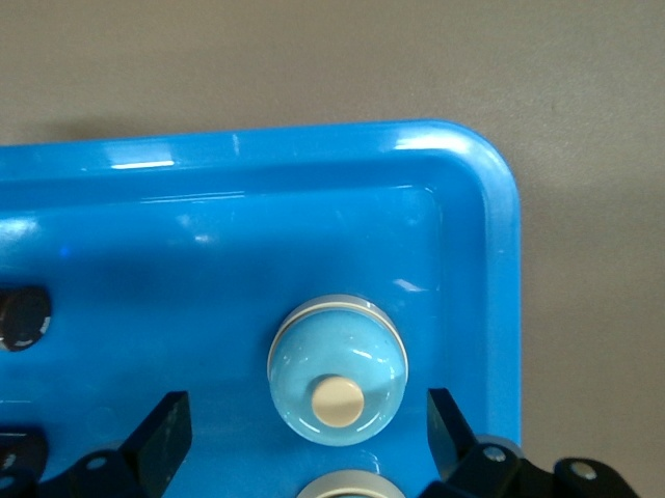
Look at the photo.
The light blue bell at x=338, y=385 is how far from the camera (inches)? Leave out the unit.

6.1

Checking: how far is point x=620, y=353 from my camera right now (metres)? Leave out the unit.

0.195

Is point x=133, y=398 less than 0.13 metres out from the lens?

No.

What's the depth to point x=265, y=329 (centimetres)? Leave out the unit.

19.2

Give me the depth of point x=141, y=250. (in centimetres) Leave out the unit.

18.8

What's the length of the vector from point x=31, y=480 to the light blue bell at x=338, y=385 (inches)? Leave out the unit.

3.7

